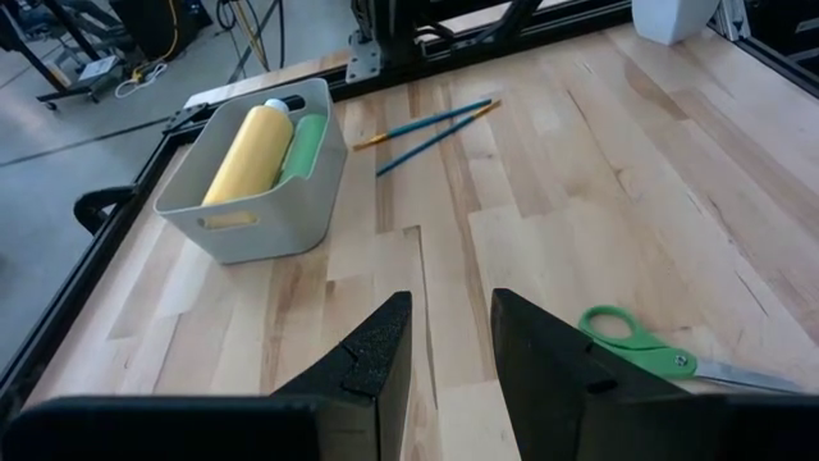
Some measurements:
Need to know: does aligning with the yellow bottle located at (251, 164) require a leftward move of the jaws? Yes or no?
yes

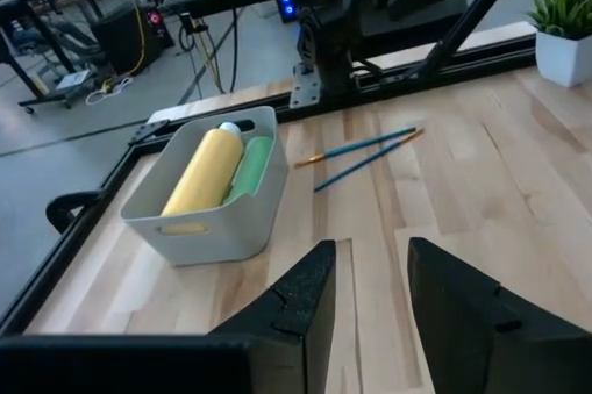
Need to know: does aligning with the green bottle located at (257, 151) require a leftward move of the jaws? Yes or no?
yes

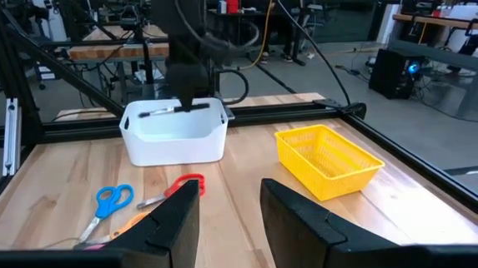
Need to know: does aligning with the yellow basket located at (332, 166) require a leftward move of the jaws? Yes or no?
no

